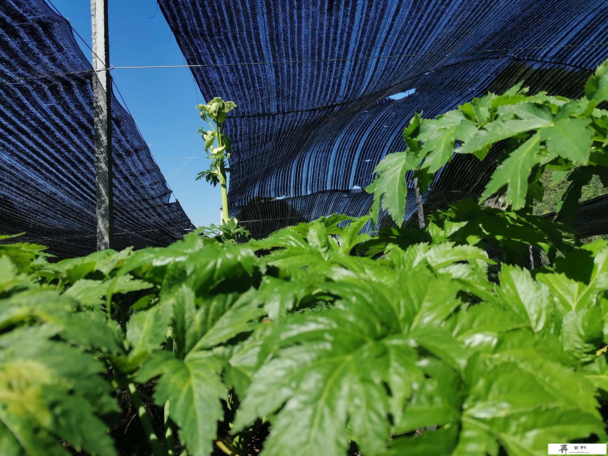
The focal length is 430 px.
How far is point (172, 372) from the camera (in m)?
0.611
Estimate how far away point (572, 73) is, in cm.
270.5
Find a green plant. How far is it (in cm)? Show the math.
Location: (221, 148)
Opposite edges: (214, 98), (222, 222)
Apparent size = √((222 - 214)² + (222 - 98)²) = 124 px
True size ≈ 59.3 cm
Depth = focal length × true size / apparent size = 430 × 59.3 / 124 = 205.6 cm
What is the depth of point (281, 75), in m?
2.714
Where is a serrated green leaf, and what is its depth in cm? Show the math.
Location: (515, 173)
Opposite edges: (504, 203), (535, 134)
Apparent size = √((535 - 504)² + (203 - 134)²) = 76 px
True size ≈ 13.7 cm
Depth = focal length × true size / apparent size = 430 × 13.7 / 76 = 77.5 cm
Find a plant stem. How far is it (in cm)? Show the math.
Location: (222, 179)
Opposite edges: (218, 124), (224, 221)
Apparent size = √((224 - 218)² + (221 - 124)²) = 97 px
True size ≈ 45.8 cm
Depth = focal length × true size / apparent size = 430 × 45.8 / 97 = 203.0 cm
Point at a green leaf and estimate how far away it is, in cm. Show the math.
Location: (501, 133)
Opposite edges: (456, 149), (549, 120)
Apparent size = √((549 - 456)² + (149 - 120)²) = 97 px
True size ≈ 18.1 cm
Depth = focal length × true size / apparent size = 430 × 18.1 / 97 = 80.2 cm
